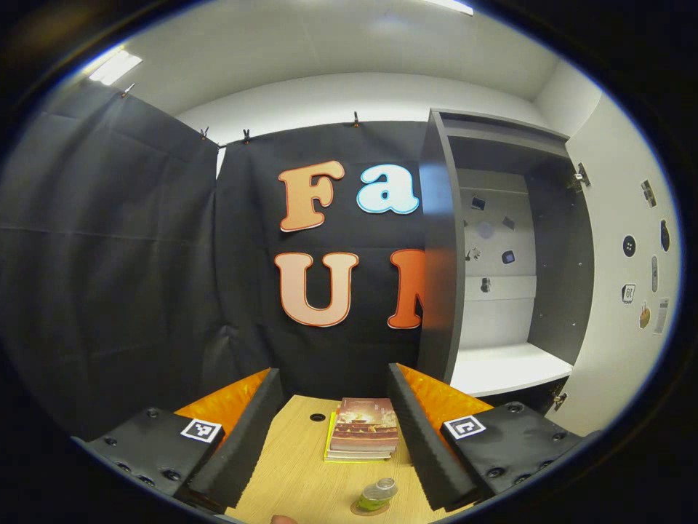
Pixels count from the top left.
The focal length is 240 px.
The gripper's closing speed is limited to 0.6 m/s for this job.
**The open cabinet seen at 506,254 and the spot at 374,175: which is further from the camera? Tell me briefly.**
The more distant is the spot at 374,175.

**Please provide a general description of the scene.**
A two-jawed gripper is positioned over a light wooden surface holding a stack of books or magazines and a small clear container. Black fabric hangs behind it, decorated with large cut-out letters. An open cabinet stands to the right, with various small pictures on its door and interior.

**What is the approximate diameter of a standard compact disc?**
About 12 centimetres.

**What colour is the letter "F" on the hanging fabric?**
Orange.

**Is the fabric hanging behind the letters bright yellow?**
No, the fabric is black.

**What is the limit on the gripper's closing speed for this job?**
0.6 m/s.

